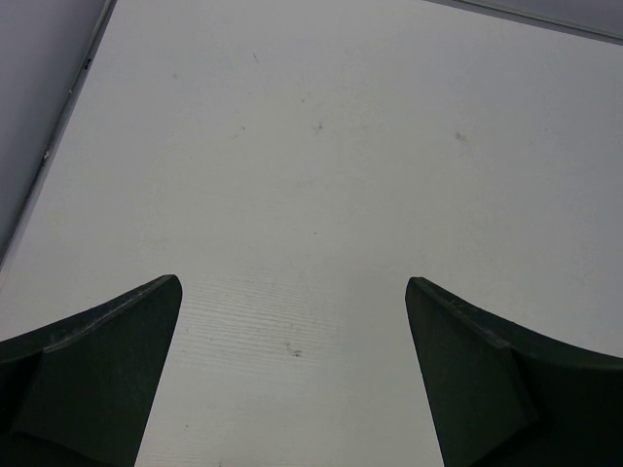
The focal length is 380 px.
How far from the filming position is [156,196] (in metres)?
0.409

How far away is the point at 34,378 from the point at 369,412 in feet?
1.126

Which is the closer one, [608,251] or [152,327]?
[152,327]

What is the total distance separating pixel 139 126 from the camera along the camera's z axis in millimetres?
436

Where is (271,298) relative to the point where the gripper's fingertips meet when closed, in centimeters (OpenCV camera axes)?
(-3.1, 4.2, 24.0)

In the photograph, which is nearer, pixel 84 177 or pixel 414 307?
pixel 414 307

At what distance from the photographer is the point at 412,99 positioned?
1.682 feet

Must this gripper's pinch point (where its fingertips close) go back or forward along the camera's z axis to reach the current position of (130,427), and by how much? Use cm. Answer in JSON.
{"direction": "back", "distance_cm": 4.1}

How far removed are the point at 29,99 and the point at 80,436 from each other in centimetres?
46.0

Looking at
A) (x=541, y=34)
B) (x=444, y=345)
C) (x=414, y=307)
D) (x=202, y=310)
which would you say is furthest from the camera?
(x=541, y=34)

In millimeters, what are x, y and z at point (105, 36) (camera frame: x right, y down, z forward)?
(-255, -258, 475)

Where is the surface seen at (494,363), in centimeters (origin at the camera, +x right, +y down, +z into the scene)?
(4.0, 2.6, 8.0)

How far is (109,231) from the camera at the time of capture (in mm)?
389

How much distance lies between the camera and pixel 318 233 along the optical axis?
42.3 centimetres

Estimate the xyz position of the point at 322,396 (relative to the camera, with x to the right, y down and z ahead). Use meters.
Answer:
(0.015, 0.149, 0.363)

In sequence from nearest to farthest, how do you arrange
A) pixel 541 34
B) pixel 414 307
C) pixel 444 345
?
pixel 444 345 < pixel 414 307 < pixel 541 34

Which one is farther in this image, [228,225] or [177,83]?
[177,83]

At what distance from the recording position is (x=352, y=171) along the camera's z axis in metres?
0.458

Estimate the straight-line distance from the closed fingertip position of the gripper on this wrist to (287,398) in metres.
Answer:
0.247

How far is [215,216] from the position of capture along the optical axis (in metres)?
0.411

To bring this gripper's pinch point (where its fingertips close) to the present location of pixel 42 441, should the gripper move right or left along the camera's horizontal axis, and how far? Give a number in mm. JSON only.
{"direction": "left", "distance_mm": 46}

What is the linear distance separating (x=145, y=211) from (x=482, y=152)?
423 mm

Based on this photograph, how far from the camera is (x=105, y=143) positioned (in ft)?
1.386

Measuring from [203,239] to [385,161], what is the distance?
0.238m

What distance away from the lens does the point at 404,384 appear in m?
0.378

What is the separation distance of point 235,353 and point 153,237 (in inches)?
5.75

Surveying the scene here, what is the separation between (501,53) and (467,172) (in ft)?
0.785
